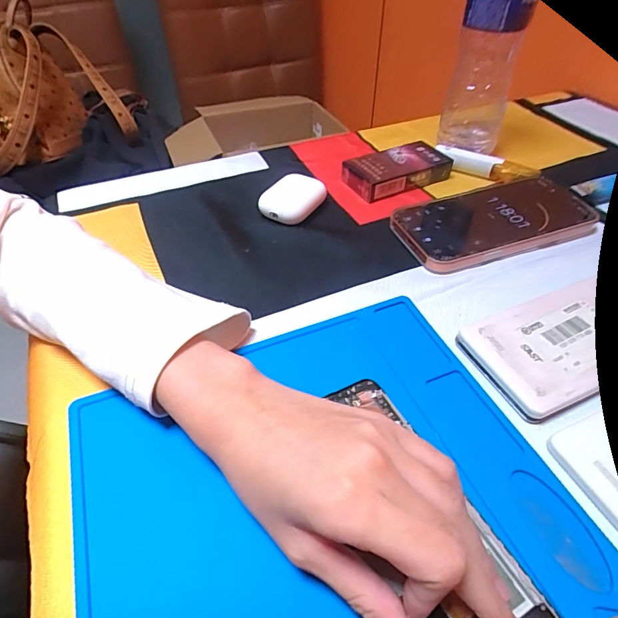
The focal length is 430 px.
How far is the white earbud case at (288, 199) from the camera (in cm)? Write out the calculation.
Edges: (268, 218), (315, 178)
Physical size across the line of sight ≈ 5.6 cm
Size in the image = √((315 − 268)² + (218 − 178)²) = 62 px
Distance from the camera = focal length × physical size ÷ size in the image = 430 × 5.6 ÷ 62 = 38.8 cm
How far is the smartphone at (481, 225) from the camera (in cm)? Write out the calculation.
Edges: (405, 246), (583, 200)
Physical size across the line of sight ≈ 15.8 cm
Size in the image = √((583 − 405)² + (246 − 200)²) = 184 px
Distance from the camera = focal length × physical size ÷ size in the image = 430 × 15.8 ÷ 184 = 36.9 cm
